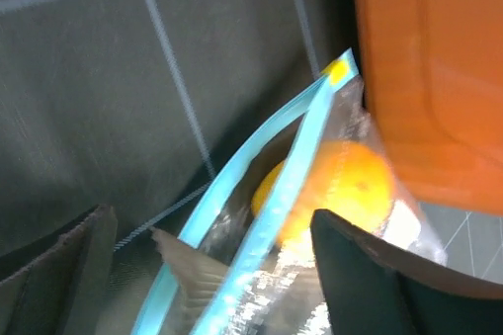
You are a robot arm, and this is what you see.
The camera sees the orange food at a depth of 18.8cm.
From the hand's current position, the orange food is to the right.
